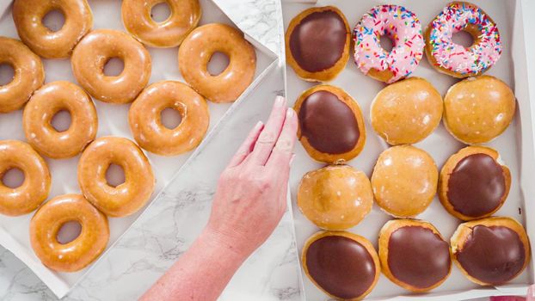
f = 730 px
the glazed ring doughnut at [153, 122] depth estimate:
799 mm
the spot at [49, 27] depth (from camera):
809 mm
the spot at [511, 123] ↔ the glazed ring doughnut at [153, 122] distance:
429 mm
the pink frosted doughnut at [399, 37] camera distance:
850 mm
